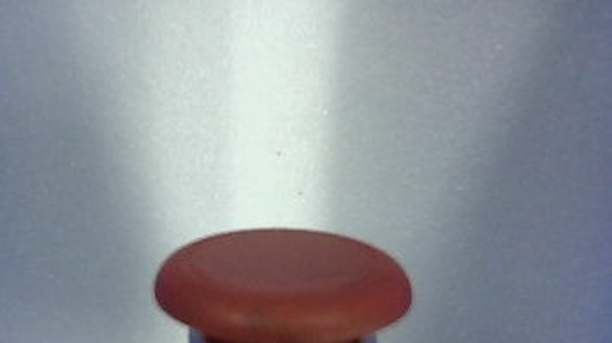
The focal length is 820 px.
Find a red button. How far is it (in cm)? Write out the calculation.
Pixel: (273, 294)
Edges: (157, 296), (410, 296)
Apparent span = 410 - 157 = 253 px
Physical span: about 4.2 cm
Depth = focal length * physical span / apparent span = 820 * 4.2 / 253 = 13.6 cm
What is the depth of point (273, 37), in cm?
19.7
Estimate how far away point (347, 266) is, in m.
0.140
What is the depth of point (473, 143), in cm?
19.9
